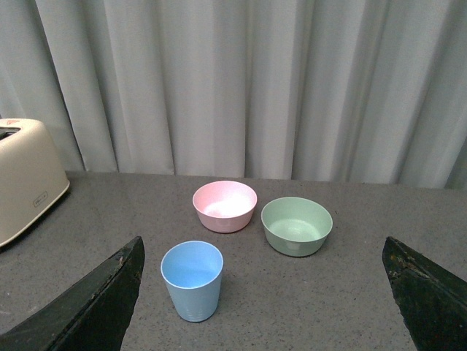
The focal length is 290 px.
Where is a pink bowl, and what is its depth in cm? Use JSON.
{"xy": [224, 204], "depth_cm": 60.0}
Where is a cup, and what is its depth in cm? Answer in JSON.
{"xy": [192, 265], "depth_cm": 40.7}
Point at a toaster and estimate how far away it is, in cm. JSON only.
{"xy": [34, 182], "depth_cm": 53.4}
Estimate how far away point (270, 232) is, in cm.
47.2
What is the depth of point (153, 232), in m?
0.531
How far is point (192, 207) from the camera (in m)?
0.597
